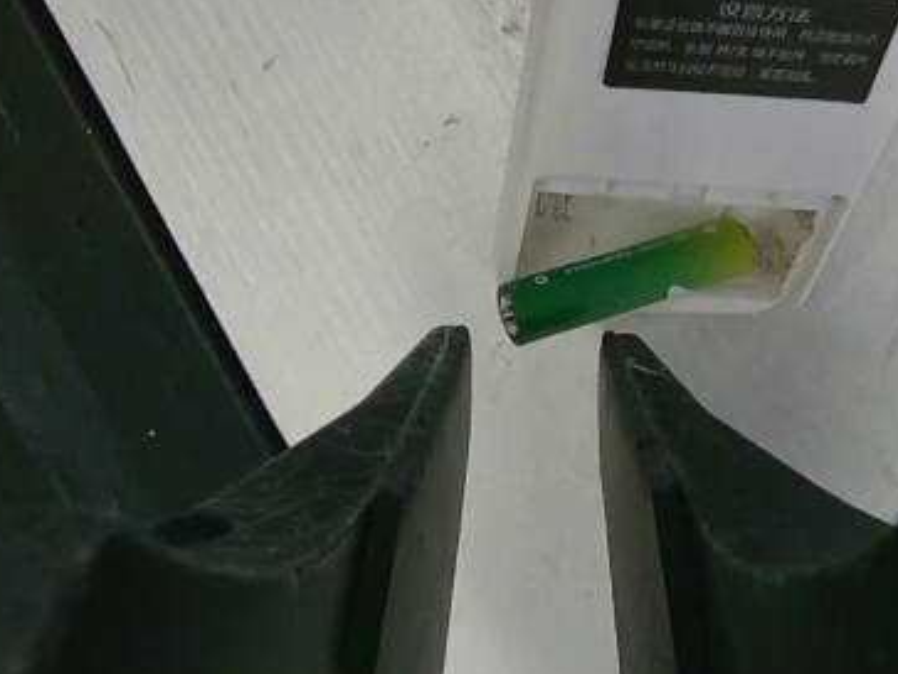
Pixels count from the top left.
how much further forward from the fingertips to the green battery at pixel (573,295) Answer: About 1.1 cm.
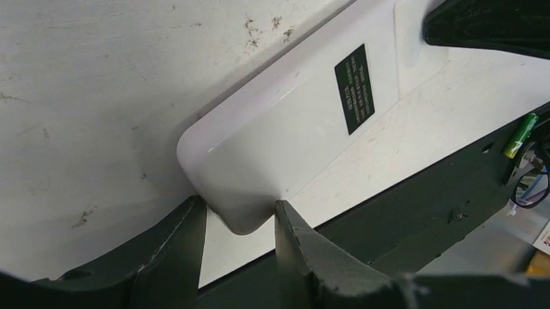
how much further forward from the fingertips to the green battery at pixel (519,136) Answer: About 15.3 cm.
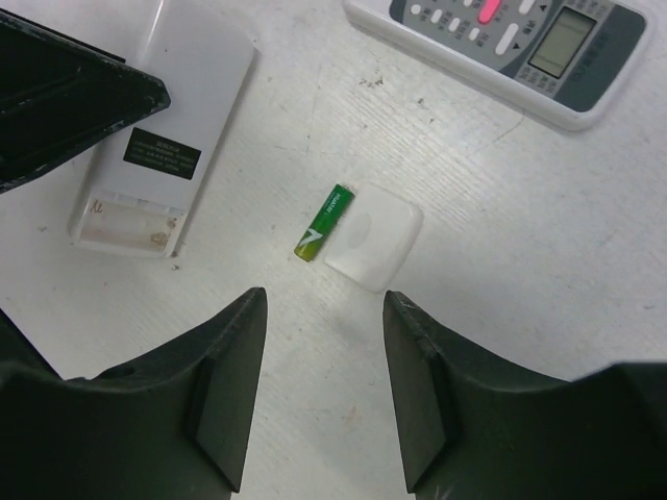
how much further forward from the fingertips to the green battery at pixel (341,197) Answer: About 7.2 cm.
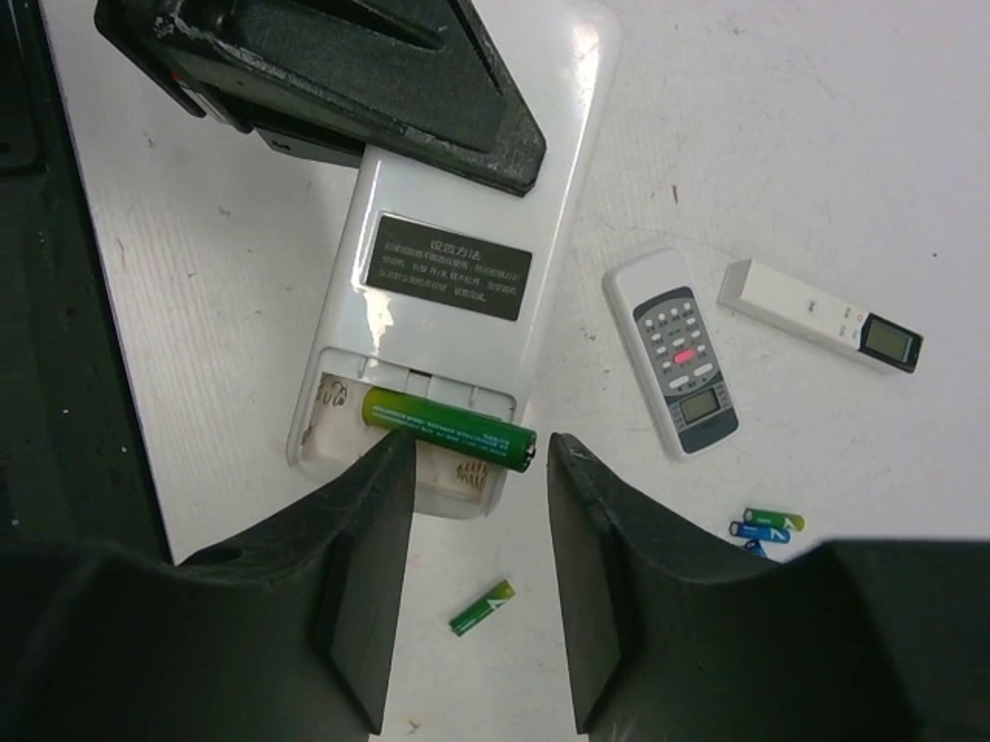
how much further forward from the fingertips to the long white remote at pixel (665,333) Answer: About 18.3 cm.
